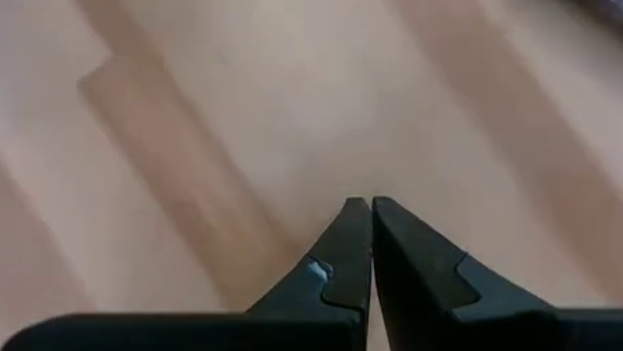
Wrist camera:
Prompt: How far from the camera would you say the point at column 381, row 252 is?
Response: 9.2 cm

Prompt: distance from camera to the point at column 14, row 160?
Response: 13.1 cm

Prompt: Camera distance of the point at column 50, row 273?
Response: 13.1 cm

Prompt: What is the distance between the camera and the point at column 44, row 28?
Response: 12.8 cm

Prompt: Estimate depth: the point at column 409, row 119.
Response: 11.3 cm

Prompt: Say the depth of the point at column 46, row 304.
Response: 13.2 cm

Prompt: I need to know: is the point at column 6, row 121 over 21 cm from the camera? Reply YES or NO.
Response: NO

